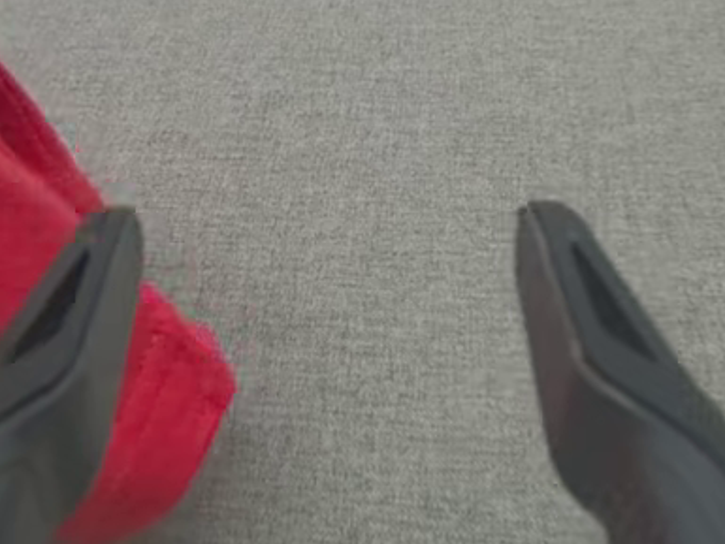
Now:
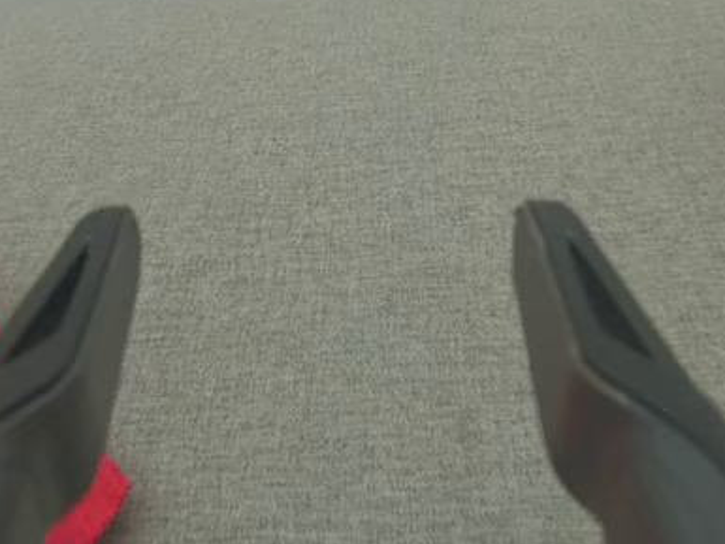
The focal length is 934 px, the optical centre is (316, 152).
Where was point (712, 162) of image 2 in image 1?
out of view
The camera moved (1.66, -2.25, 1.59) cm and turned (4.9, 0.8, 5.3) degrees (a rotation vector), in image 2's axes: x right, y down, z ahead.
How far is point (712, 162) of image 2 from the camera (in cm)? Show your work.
In image 1: out of view, so can't triangulate
Estimated depth ≈ 26.4 cm
